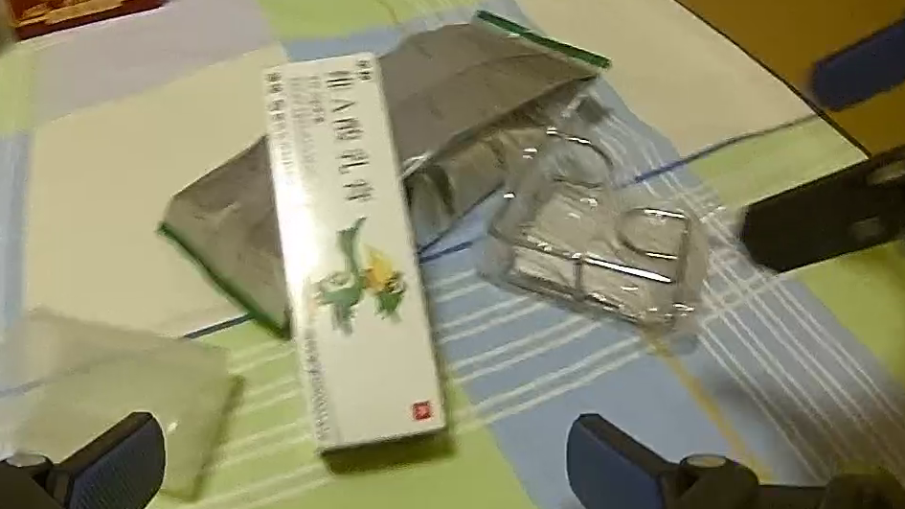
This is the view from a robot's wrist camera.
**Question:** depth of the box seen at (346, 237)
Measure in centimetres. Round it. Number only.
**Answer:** 22

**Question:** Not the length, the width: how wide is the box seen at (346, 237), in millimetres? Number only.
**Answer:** 39

